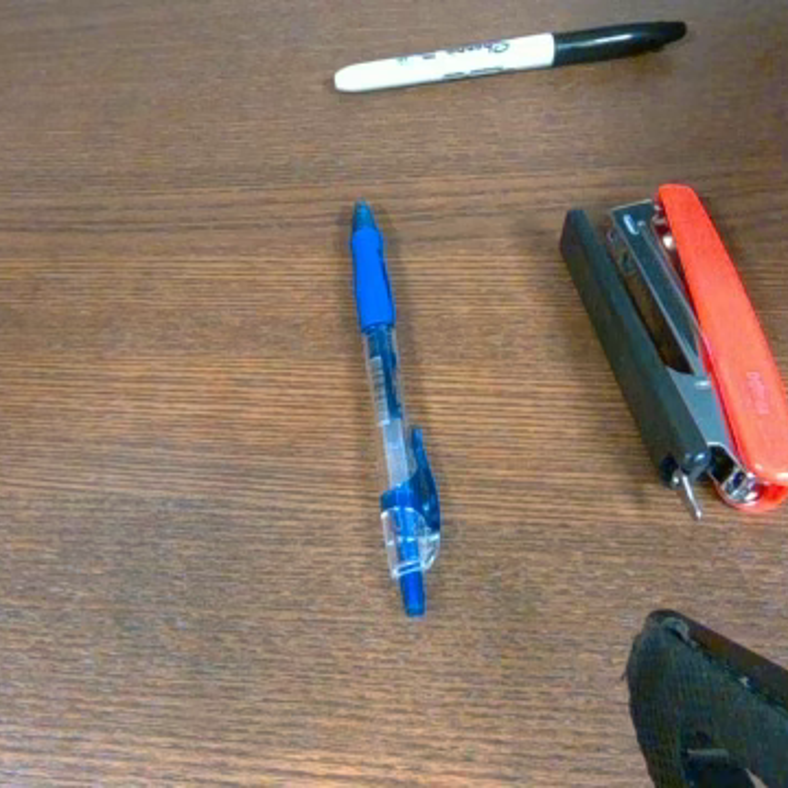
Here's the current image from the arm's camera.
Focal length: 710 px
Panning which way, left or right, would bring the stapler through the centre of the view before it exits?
right

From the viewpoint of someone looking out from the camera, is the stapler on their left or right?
right

